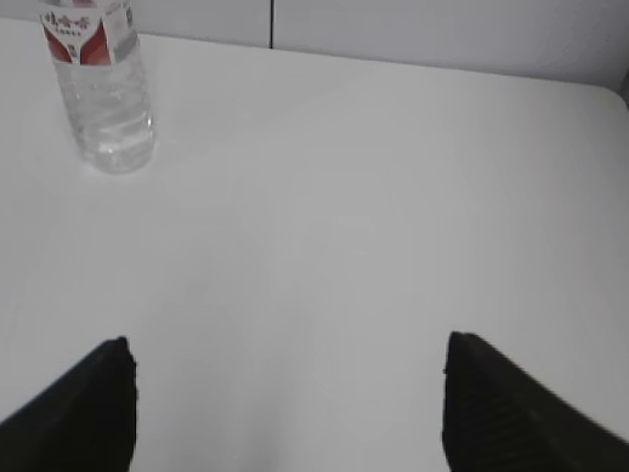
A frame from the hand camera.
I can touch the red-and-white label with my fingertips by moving 5.5 in to the left, 1.4 in up and 14.5 in forward.
